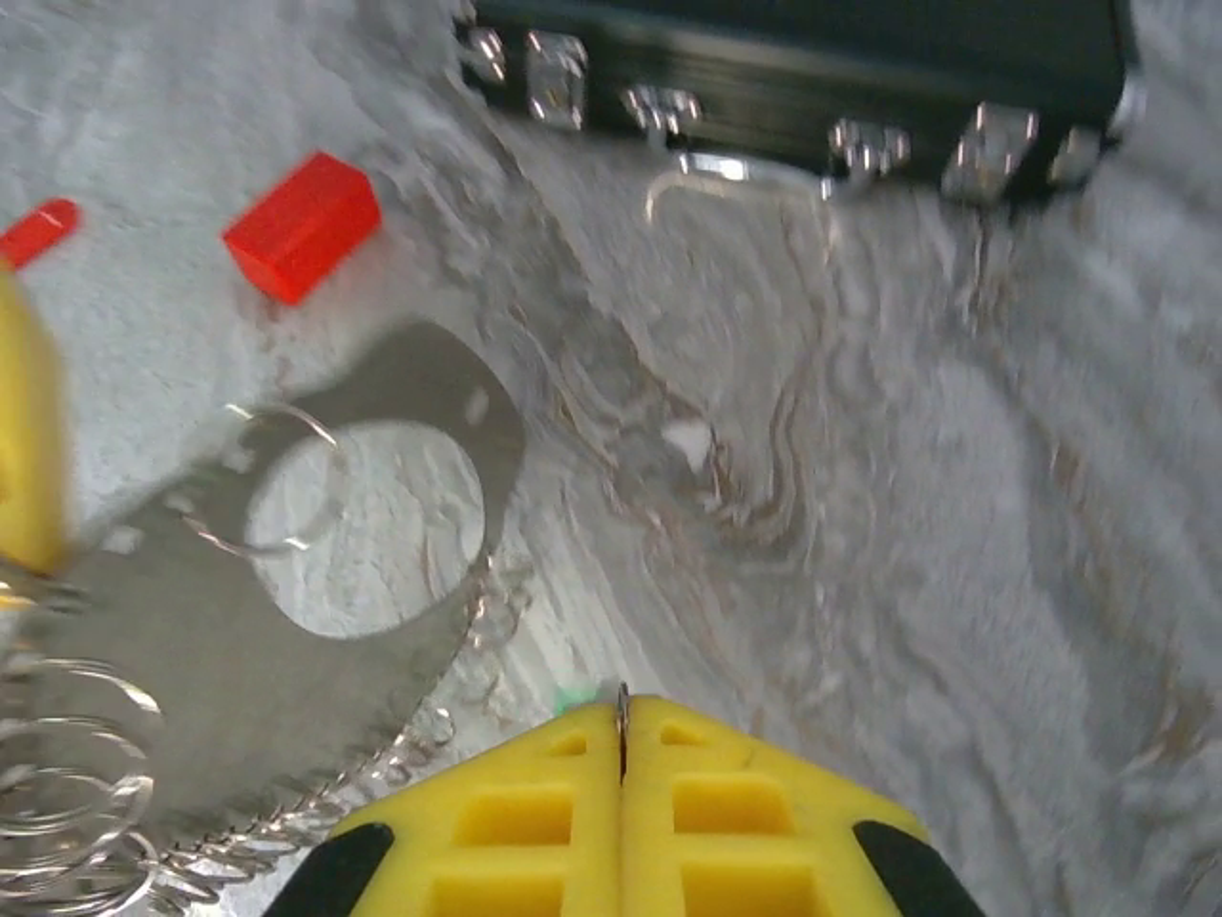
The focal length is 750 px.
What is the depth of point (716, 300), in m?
0.33
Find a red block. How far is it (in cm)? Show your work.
Pixel: (308, 224)
Endpoints: (249, 277), (361, 174)
Span in the image = √((361 − 249)² + (277 − 174)²) = 152 px
Real span ≈ 6.5 cm
Depth = focal length × real span / span in the image = 750 × 6.5 / 152 = 32.1 cm
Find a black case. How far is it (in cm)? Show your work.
Pixel: (986, 100)
Endpoints: (489, 102), (1142, 102)
Span in the image = 1142 − 489 = 653 px
Real span ≈ 28.2 cm
Depth = focal length × real span / span in the image = 750 × 28.2 / 653 = 32.4 cm
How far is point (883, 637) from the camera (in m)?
0.27
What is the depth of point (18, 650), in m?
0.26
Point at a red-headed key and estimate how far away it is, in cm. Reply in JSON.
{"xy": [52, 220], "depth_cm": 33.9}
